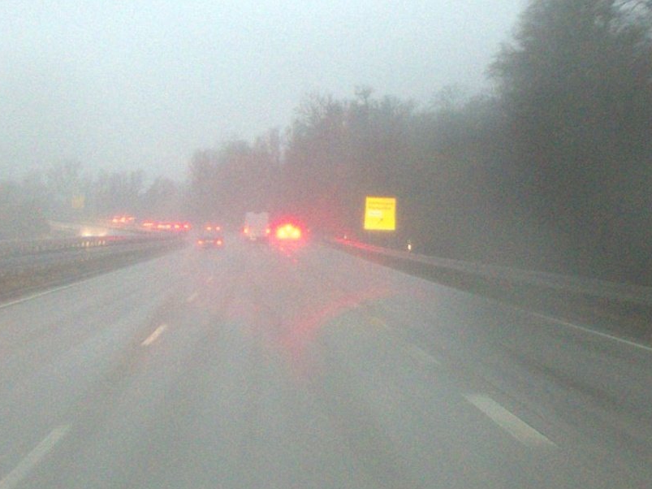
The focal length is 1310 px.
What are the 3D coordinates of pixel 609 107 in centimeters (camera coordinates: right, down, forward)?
(806, -372, 3757)

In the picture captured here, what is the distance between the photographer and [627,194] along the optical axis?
124 feet

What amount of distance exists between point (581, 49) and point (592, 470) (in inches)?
1205

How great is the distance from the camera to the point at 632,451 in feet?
31.9

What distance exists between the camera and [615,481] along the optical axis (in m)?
8.25

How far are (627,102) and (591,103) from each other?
4.04 ft

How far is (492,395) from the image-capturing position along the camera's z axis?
12.8 m

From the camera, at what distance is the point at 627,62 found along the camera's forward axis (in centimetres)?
3737

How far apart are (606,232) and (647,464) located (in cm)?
3433

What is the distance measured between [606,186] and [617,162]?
4.80 metres

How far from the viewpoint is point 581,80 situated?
3786 cm

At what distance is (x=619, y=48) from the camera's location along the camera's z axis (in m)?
37.3

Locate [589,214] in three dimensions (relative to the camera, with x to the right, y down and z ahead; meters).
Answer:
(8.39, -0.92, 41.94)

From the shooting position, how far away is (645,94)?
99.9ft

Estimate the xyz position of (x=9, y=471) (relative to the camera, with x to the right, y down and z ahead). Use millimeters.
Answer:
(-2026, 1381, 8344)

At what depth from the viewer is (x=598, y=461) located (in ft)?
30.3
